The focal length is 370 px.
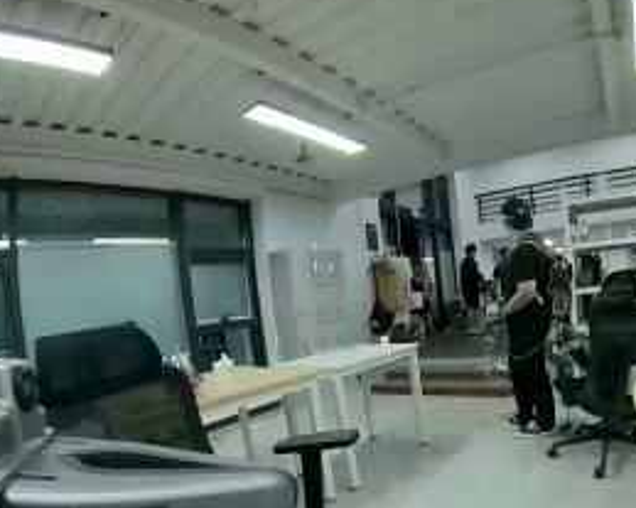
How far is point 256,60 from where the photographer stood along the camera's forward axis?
243.8 cm

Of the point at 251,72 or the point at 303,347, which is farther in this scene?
the point at 303,347

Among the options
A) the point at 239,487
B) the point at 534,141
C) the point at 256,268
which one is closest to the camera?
the point at 239,487

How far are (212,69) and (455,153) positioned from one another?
278.5 centimetres

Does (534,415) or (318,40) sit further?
(318,40)

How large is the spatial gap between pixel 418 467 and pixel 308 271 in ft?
9.258

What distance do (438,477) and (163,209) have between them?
391.9 centimetres

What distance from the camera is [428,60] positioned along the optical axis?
8.975 ft

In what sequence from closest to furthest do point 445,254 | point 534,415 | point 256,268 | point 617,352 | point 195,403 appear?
point 195,403
point 617,352
point 534,415
point 256,268
point 445,254

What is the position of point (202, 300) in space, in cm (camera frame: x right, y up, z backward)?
(-133.4, -50.4, -443.0)

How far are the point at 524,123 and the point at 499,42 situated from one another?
1537mm

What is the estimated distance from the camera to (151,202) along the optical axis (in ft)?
14.085

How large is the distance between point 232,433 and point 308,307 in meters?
1.616

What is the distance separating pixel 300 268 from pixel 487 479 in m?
3.199

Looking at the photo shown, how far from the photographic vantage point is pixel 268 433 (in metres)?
3.382

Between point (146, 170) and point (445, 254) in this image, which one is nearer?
point (146, 170)

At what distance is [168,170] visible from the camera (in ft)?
13.034

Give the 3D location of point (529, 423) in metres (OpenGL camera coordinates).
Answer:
(1.457, -1.198, -2.153)

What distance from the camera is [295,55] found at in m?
2.663

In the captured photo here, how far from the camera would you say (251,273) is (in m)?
4.853

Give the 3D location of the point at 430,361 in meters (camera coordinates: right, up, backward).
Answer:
(1.335, -1.311, -4.253)

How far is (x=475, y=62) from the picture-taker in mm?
2699

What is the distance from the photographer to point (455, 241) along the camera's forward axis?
19.125 feet
